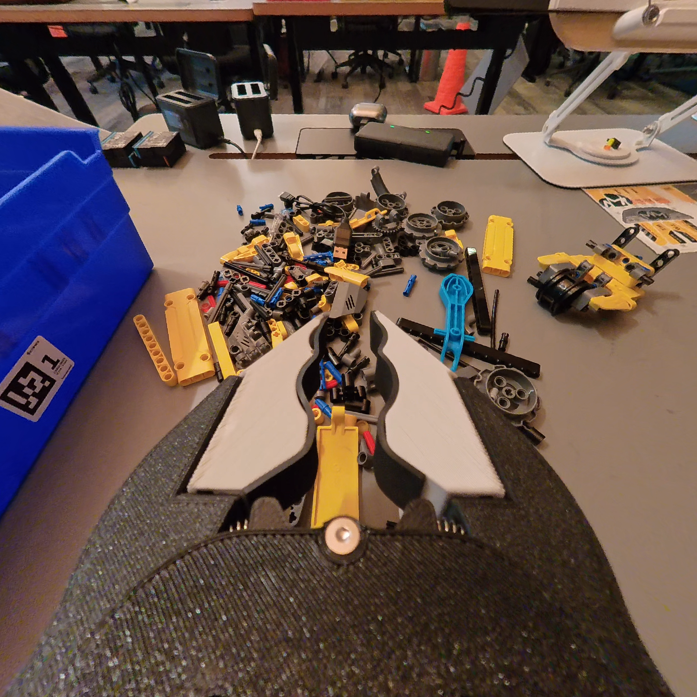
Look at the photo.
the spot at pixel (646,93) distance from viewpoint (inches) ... 114
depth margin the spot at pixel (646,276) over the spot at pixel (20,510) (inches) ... 3
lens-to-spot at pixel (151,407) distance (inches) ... 7
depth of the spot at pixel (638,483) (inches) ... 6
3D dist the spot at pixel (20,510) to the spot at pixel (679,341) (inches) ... 17
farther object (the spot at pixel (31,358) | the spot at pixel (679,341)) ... spot at pixel (679,341)
